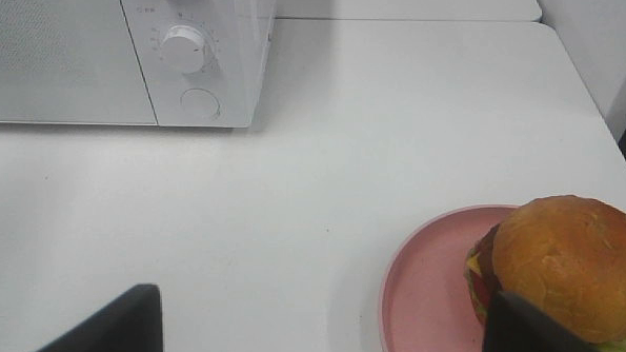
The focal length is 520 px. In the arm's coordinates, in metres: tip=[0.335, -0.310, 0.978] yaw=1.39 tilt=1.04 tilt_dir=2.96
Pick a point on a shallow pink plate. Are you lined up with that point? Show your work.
Shallow pink plate: pixel (414, 321)
Spot straight below the gripper: below the picture
Gap right in the picture ≈ 0.068 m
Gap up in the picture ≈ 0.105 m
Picture right, in the arm's axes = (cos(yaw), sin(yaw)) = (cos(1.39), sin(1.39)) = (0.180, 0.984)
Picture up, in the arm's axes = (-sin(yaw), cos(yaw)) = (-0.984, 0.180)
Move = gap right × picture right + gap up × picture up = 0.068 × (0.180, 0.984) + 0.105 × (-0.984, 0.180) = (-0.091, 0.086) m
Target = tip + move = (0.335, -0.310) + (-0.091, 0.086) = (0.244, -0.224) m
Distance to move = √((-0.091)² + 0.086²) = 0.125 m
Lined up (within 0.02 m)? 0.125 ≥ 0.02, so no
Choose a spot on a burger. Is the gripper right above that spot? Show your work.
Burger: pixel (576, 264)
Spot straight below the gripper: below the picture
Gap right in the picture ≈ 0.147 m
Gap up in the picture ≈ 0.102 m
Picture right, in the arm's axes = (cos(yaw), sin(yaw)) = (cos(1.39), sin(1.39)) = (0.180, 0.984)
Picture up, in the arm's axes = (-sin(yaw), cos(yaw)) = (-0.984, 0.180)
Move = gap right × picture right + gap up × picture up = 0.147 × (0.180, 0.984) + 0.102 × (-0.984, 0.180) = (-0.074, 0.163) m
Target = tip + move = (0.335, -0.310) + (-0.074, 0.163) = (0.261, -0.147) m
Distance to move = √((-0.074)² + 0.163²) = 0.179 m
Lined up (within 0.02 m)? 0.179 ≥ 0.02, so no
